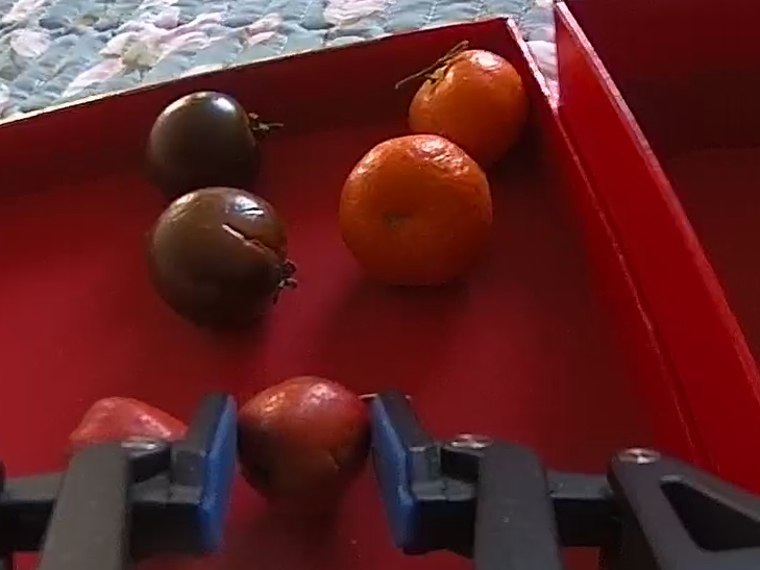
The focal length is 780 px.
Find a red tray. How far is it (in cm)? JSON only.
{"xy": [37, 248], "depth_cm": 26.4}
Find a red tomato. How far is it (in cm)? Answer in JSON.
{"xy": [302, 451], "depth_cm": 13.1}
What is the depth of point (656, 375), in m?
0.151
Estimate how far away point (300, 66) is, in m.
0.259
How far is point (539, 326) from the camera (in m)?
0.195
